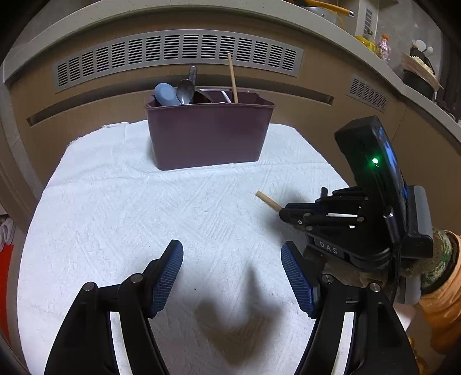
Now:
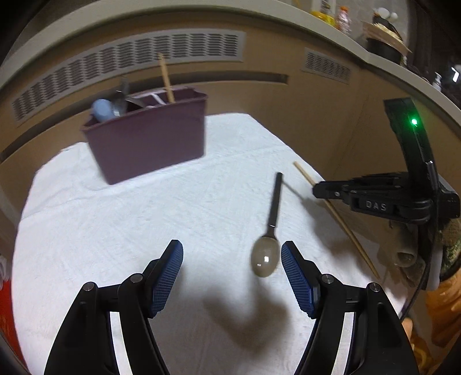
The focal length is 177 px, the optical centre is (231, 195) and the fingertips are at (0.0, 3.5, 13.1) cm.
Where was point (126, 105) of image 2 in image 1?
[193, 95]
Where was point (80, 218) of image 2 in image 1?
[124, 197]
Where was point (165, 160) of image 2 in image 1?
[223, 157]
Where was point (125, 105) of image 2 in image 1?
[192, 95]
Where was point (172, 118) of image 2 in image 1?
[239, 119]
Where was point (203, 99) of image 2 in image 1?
[272, 107]
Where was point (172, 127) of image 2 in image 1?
[238, 127]
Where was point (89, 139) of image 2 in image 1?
[150, 119]
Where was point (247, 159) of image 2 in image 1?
[297, 171]
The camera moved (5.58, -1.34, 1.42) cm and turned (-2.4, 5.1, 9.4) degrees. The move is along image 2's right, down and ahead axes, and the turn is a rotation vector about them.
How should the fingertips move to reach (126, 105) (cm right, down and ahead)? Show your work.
In image 1: (193, 95)
Lens distortion: too large to triangulate
Estimated depth ≈ 20.8 cm
Right of the camera ≈ -15.7 cm
Down from the camera ≈ -13.4 cm
From the fingertips = (right, down, depth) − fingertips = (-15.7, -13.4, 20.8) − (0.0, 3.5, 13.1) = (-15.7, -16.9, 7.7) cm
Between the fingers? no
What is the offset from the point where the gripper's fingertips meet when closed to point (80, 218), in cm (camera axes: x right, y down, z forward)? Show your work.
In image 1: (124, 197)
Lens distortion: too large to triangulate
Estimated depth ≈ 18.8 cm
Right of the camera ≈ -22.1 cm
Down from the camera ≈ 3.4 cm
From the fingertips = (right, down, depth) − fingertips = (-22.1, 3.4, 18.8) − (0.0, 3.5, 13.1) = (-22.1, -0.1, 5.7) cm
Between the fingers? no
